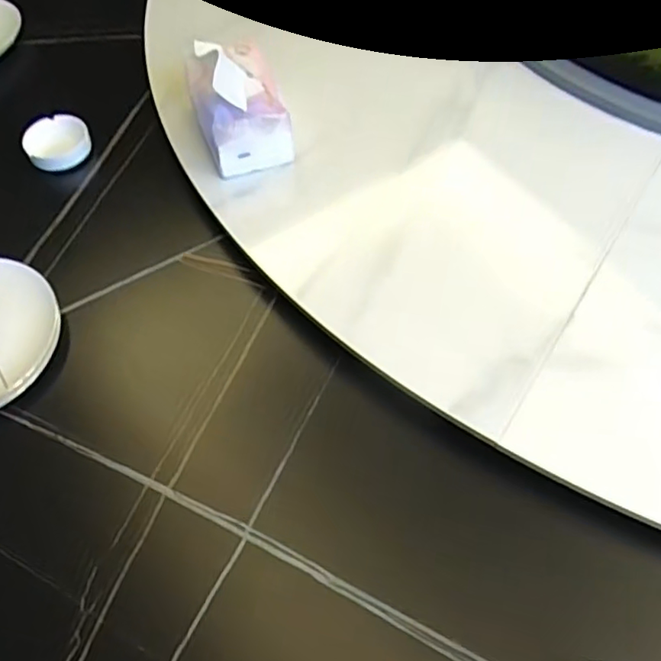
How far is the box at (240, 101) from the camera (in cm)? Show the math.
Edge pixels: (198, 40), (236, 177)
Physical size ~ 17.2 cm
Size in the image = sqrt((236 - 198)**2 + (177 - 40)**2) = 142 px
Focal length ~ 600 px
Distance from the camera = focal length * physical size / size in the image = 600 * 17.2 / 142 = 72.7 cm
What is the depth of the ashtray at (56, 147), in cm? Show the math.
Edge pixels: (21, 142), (92, 142)
Physical size ~ 9.7 cm
Size in the image = 92 - 21 = 71 px
Distance from the camera = focal length * physical size / size in the image = 600 * 9.7 / 71 = 82.0 cm
